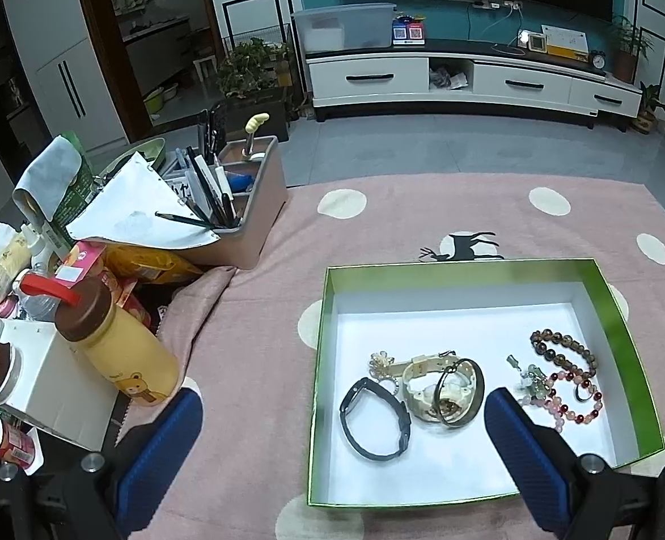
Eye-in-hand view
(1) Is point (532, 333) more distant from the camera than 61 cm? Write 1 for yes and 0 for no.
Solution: 0
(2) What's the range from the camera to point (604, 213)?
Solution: 43.0 cm.
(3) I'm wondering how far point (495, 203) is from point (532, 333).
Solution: 23.0 cm.
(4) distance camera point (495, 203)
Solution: 46.8 cm.
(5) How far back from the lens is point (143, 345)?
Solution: 29.2 cm.
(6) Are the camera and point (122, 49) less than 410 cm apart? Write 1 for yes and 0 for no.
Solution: 1
